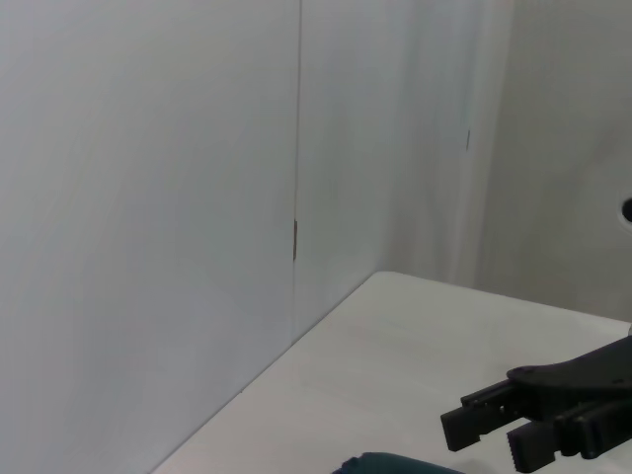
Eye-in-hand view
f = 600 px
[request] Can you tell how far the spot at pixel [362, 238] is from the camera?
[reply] 78.6 centimeters
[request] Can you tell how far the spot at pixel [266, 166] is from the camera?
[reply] 52.6 centimeters
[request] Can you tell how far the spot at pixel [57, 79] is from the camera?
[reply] 32.0 centimeters
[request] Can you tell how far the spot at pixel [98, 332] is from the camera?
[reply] 38.4 centimeters
